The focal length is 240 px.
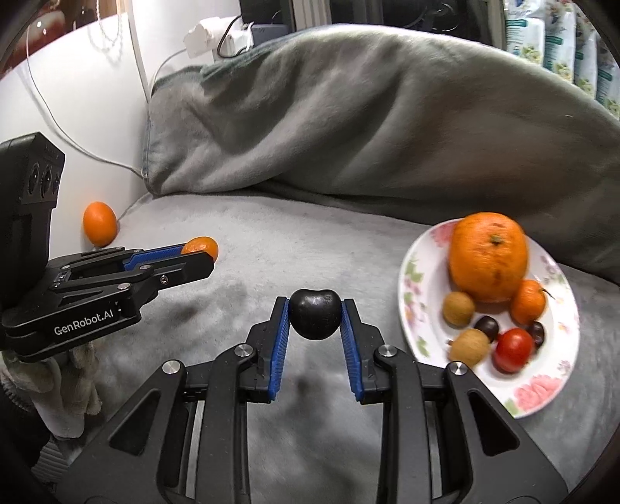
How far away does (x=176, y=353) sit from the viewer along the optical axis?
0.538ft

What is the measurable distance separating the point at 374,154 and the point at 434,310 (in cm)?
14.7

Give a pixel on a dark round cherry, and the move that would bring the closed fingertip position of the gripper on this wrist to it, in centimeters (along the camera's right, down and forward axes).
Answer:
(315, 314), offset (0.0, -0.4, -1.9)

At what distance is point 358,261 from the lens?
0.705 feet

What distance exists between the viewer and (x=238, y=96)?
220 millimetres

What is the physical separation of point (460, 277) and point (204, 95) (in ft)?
1.070

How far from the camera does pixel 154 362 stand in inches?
6.17

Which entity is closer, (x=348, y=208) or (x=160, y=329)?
(x=160, y=329)

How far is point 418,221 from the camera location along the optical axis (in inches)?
9.63

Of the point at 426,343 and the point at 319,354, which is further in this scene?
the point at 319,354

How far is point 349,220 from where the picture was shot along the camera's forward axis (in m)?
0.256

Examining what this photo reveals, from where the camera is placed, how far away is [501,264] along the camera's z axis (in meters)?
0.128

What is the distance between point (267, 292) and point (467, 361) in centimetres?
16.6

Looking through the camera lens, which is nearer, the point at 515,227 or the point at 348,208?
the point at 515,227

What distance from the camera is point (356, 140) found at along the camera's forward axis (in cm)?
21.2

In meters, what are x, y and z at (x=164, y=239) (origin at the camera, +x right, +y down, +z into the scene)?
(-0.197, -0.007, 0.274)

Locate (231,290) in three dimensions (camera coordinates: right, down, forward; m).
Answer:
(-0.075, 0.042, 0.208)

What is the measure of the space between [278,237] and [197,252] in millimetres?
113
